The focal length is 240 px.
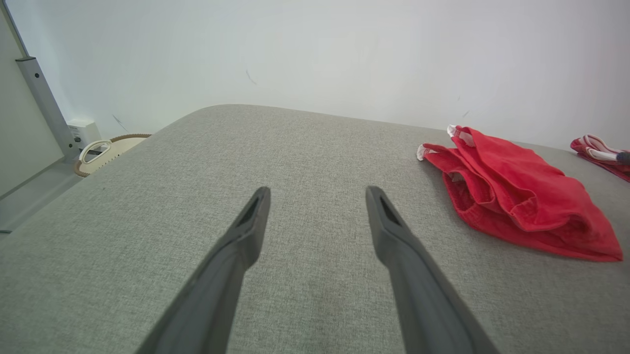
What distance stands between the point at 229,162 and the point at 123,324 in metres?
0.178

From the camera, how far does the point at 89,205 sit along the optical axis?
9.03 inches

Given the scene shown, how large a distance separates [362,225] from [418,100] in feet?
1.549

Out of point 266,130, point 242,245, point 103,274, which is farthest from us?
point 266,130

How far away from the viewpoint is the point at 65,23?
1.870ft

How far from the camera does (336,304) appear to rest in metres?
0.166

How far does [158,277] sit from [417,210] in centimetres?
22.9

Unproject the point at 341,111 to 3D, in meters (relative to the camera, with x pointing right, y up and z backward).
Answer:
(0.075, 0.153, -0.612)

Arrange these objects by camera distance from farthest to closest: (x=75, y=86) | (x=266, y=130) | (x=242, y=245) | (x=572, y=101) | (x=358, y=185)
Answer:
1. (x=75, y=86)
2. (x=572, y=101)
3. (x=266, y=130)
4. (x=358, y=185)
5. (x=242, y=245)

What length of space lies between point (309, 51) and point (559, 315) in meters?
0.577

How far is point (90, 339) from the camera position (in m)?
0.142

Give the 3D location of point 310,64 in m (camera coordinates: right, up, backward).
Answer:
(-0.005, 0.253, -0.564)

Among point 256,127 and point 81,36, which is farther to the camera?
point 81,36

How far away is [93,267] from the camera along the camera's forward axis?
178 mm

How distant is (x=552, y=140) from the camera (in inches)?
22.96

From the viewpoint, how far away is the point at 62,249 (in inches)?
7.44

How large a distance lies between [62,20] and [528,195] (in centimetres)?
99.4

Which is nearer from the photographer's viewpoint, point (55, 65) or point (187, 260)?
point (187, 260)

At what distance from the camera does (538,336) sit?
0.152m

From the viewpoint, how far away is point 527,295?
0.175 metres

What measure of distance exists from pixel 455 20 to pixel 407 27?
98 mm

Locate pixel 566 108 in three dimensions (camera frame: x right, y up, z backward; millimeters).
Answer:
(613, 151, -541)

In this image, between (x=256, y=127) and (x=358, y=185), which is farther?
(x=256, y=127)
